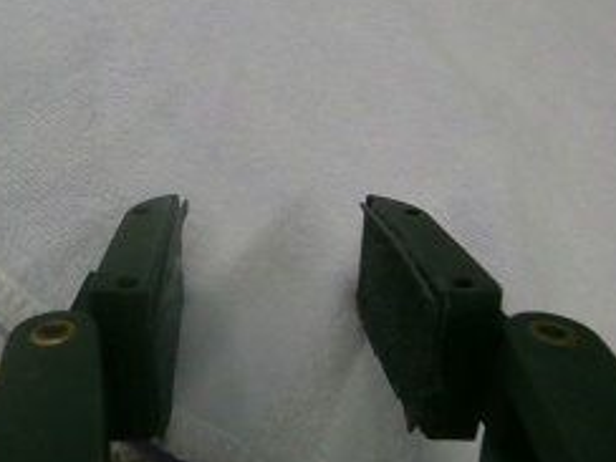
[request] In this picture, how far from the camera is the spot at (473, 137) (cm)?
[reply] 17.7 cm.
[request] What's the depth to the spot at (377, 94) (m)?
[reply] 0.171 m.
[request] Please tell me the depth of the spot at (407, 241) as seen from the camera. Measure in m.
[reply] 0.090 m.
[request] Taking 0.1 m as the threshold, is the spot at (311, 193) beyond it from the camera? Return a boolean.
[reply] True
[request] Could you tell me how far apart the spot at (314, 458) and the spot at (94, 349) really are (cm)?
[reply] 4.7 cm.
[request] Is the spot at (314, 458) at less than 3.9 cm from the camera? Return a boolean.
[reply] False
